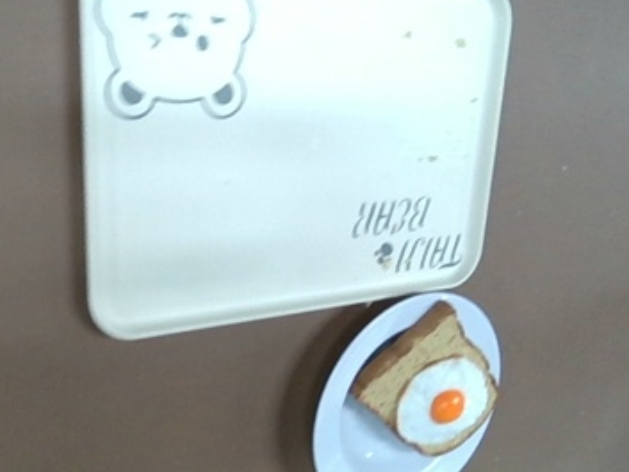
The depth of the plate near (x=348, y=455) is 61.7 cm.
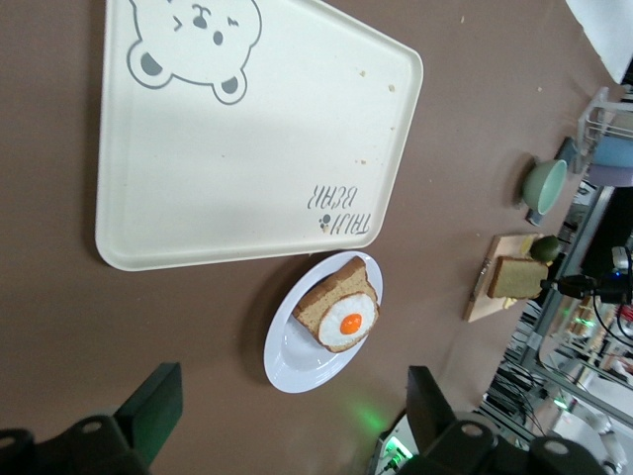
The depth of the point at (x=484, y=352) is 123.6 cm.
